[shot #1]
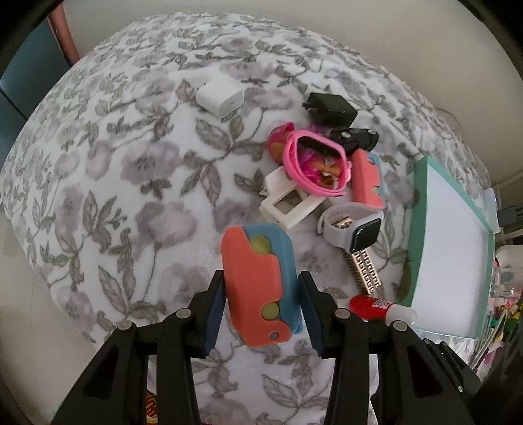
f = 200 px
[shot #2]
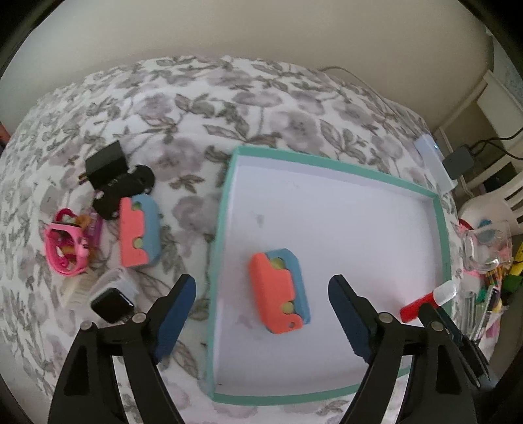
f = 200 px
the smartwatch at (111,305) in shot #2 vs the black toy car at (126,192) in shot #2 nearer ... smartwatch
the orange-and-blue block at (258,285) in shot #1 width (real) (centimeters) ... 4
